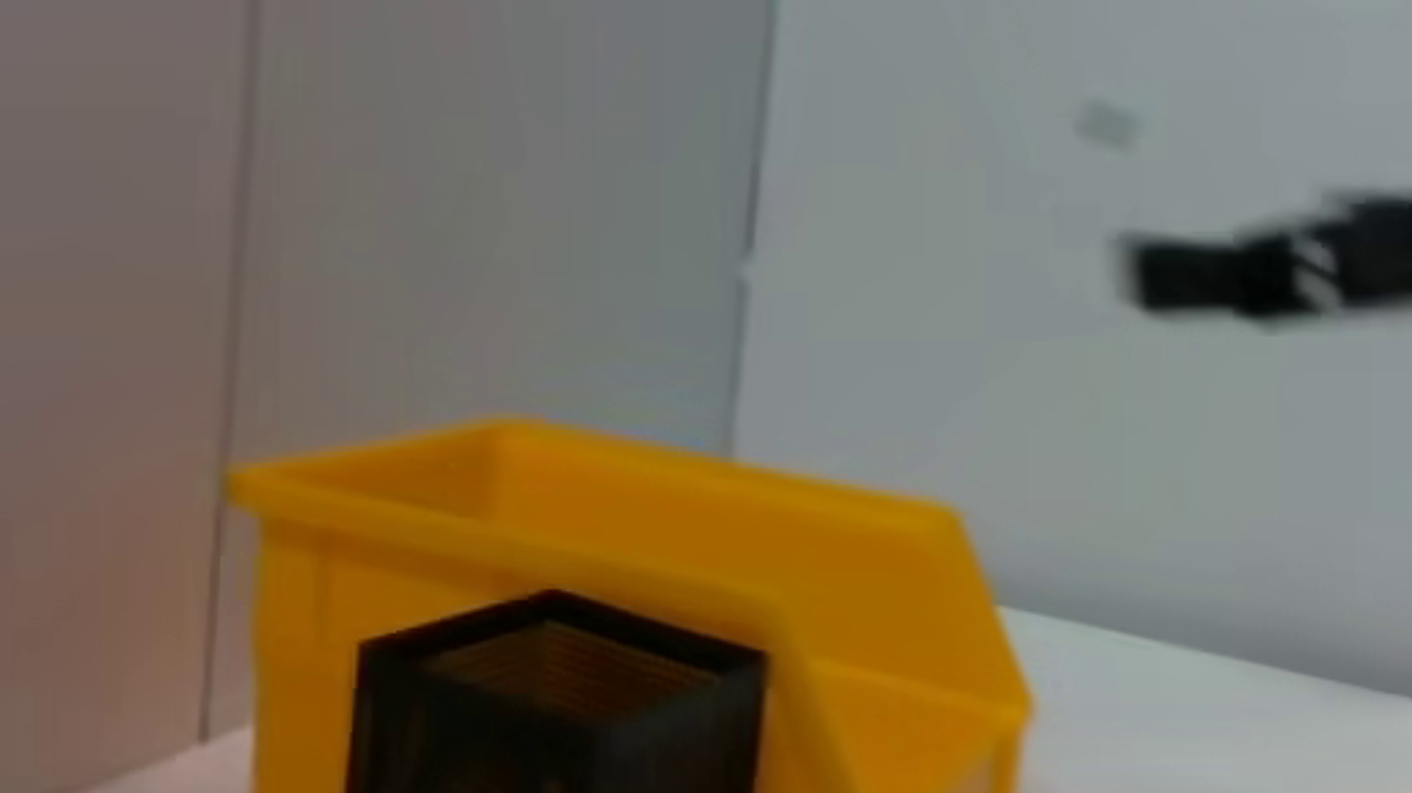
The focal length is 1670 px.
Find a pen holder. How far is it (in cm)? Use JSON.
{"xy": [554, 761], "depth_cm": 36.5}
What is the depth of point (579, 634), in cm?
44.4
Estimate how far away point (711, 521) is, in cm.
58.0
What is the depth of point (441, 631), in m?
0.415
